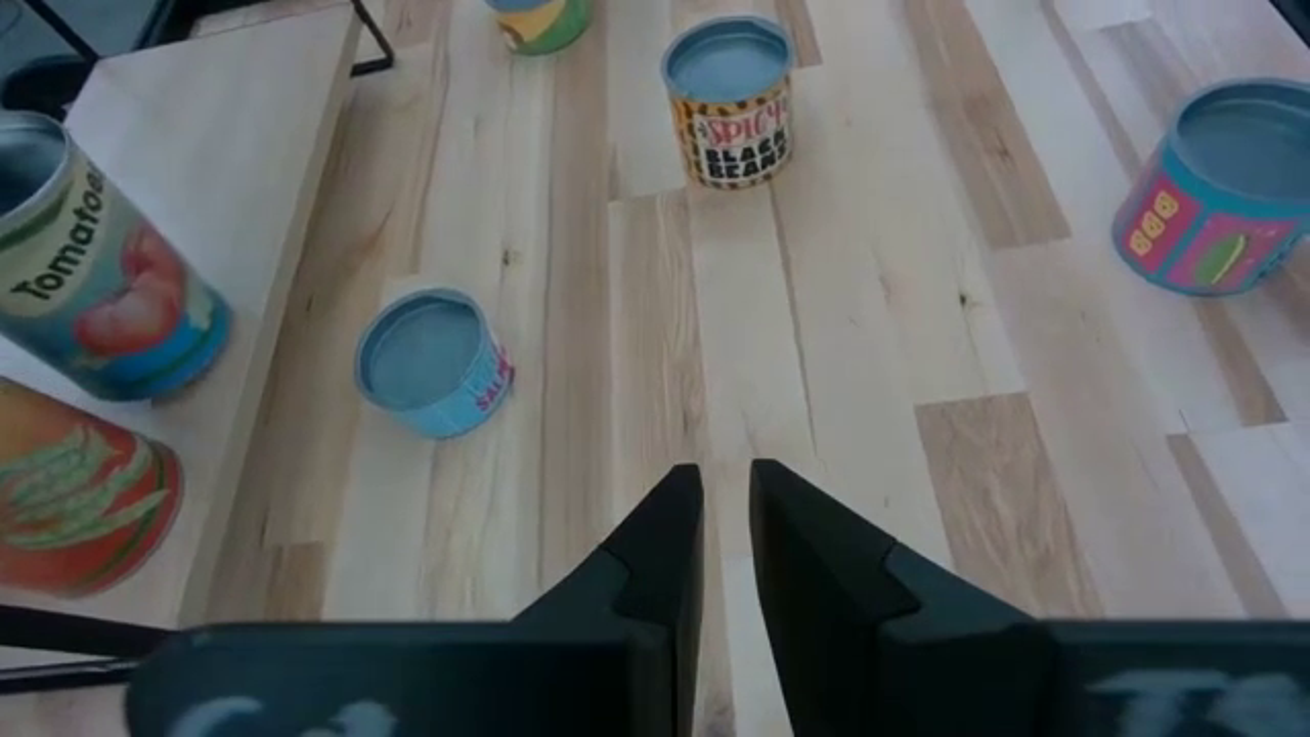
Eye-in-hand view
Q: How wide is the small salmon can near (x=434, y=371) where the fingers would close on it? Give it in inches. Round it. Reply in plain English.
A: The real width of the small salmon can near (x=434, y=371) is roughly 3 inches.
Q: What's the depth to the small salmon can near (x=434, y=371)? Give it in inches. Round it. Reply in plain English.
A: In this image, the depth of the small salmon can near (x=434, y=371) is roughly 12 inches.
